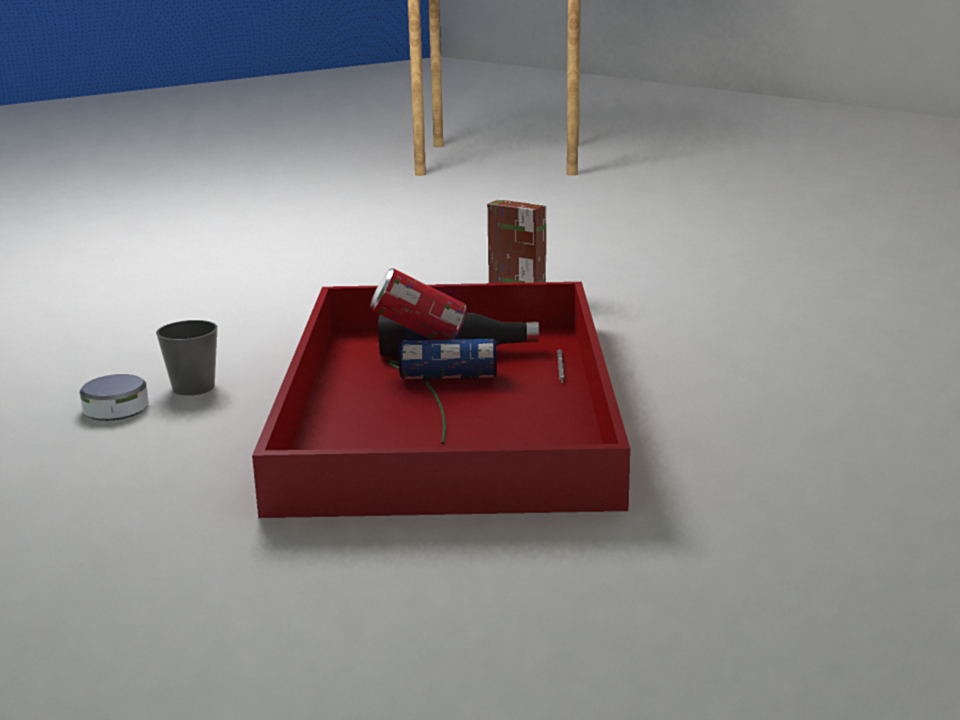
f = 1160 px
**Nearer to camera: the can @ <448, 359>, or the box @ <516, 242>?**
the can

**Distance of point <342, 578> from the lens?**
~113 cm

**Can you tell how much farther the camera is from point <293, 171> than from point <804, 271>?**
~91 cm

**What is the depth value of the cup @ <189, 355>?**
~155 cm

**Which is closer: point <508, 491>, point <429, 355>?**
point <508, 491>

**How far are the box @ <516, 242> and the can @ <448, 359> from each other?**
~39 cm

